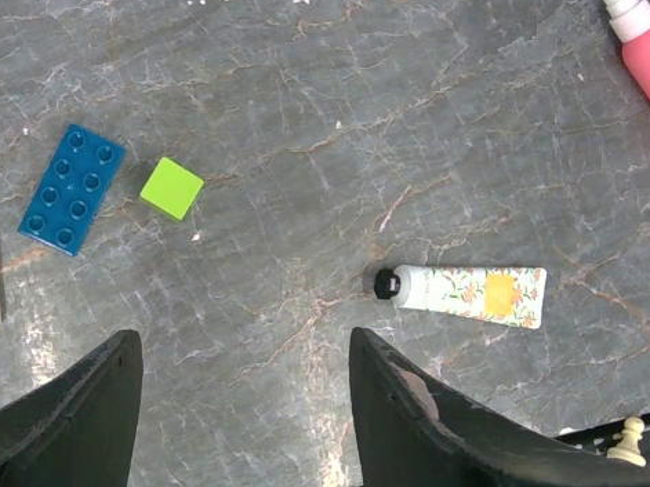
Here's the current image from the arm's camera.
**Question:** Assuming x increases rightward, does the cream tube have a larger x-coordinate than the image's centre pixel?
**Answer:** Yes.

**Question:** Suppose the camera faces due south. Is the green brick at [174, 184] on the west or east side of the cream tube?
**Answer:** East.

